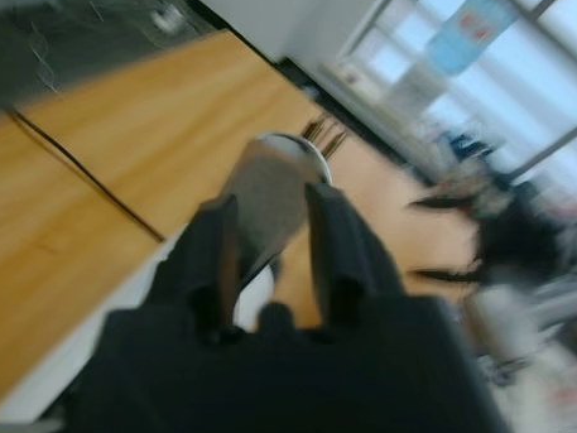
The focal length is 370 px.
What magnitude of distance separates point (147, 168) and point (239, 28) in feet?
6.777

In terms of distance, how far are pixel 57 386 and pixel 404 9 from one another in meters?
2.615

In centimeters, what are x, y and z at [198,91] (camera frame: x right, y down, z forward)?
(-17.7, -24.6, 73.6)

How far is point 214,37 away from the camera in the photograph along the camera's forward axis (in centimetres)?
86.8

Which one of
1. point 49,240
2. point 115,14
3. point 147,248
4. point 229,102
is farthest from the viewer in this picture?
point 115,14

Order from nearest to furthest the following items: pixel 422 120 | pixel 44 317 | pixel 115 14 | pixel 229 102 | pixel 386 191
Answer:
pixel 44 317 → pixel 229 102 → pixel 386 191 → pixel 115 14 → pixel 422 120

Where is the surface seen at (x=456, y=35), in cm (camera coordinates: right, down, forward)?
(100.1, -107.9, 234.4)

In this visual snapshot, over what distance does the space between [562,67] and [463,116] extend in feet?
1.829

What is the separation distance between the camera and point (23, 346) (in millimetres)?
361

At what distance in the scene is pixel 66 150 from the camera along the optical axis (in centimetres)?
50.2

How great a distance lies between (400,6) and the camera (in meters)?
2.347

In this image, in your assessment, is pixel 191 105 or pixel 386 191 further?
pixel 386 191

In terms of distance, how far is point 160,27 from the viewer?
80.88 inches

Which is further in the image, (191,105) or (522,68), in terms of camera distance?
(522,68)

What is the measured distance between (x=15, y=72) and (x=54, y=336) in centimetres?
147.4

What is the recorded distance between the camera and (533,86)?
7.714ft

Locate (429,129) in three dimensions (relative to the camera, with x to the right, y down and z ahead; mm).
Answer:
(956, -590, 2635)

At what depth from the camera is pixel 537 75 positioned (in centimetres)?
231.2

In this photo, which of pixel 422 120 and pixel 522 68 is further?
pixel 422 120

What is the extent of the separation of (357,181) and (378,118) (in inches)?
66.39

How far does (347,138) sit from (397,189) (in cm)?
18.1

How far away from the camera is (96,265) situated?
0.446m

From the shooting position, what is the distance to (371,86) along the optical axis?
2555mm
